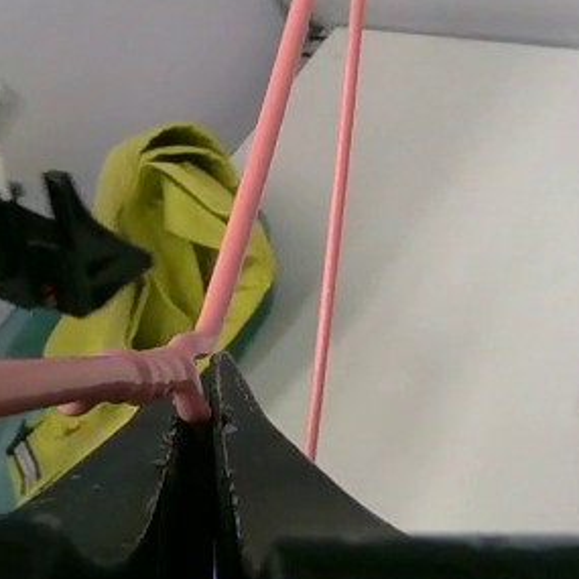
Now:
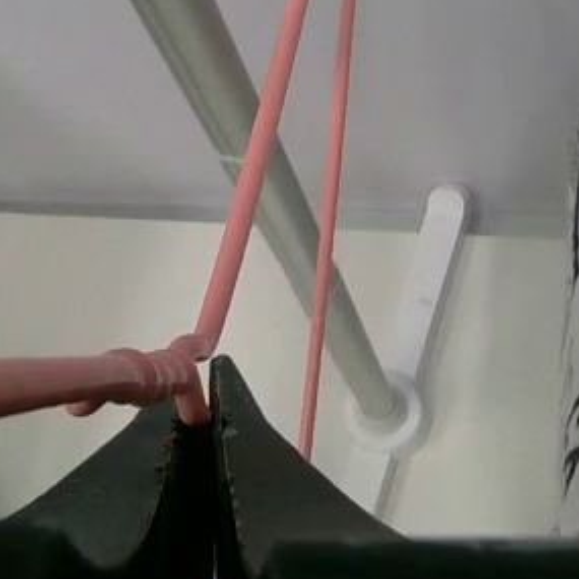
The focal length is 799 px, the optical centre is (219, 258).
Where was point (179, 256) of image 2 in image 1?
[549, 78]
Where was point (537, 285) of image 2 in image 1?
out of view
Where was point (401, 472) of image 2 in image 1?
out of view
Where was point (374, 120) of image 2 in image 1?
out of view
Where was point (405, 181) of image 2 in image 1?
out of view
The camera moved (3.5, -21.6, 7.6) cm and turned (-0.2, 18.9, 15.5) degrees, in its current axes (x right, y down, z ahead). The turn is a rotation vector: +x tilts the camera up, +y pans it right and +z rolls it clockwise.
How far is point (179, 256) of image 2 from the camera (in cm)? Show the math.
Match in image 1: (549, 78)
Lens distortion: small
With the camera's turn undone = (549, 78) rotated by (0.2, -18.9, -15.5) degrees = (216, 45)
Disparity in y = 45 - 256 = -211 px
Pixels from centre = 45 - 258 = -213 px
Depth = (focal length · move down - pixels from centre · move ahead) / disparity = (799 · (-21.6) - (-213) · 7.6) / (-211) = (-17258.4 - (-1618.8)) / (-211) = -15639.6 / (-211) = 74.1 cm
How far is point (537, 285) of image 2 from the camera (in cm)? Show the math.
Match in image 1: out of view, so can't triangulate
Estimated depth ≈ 58.4 cm
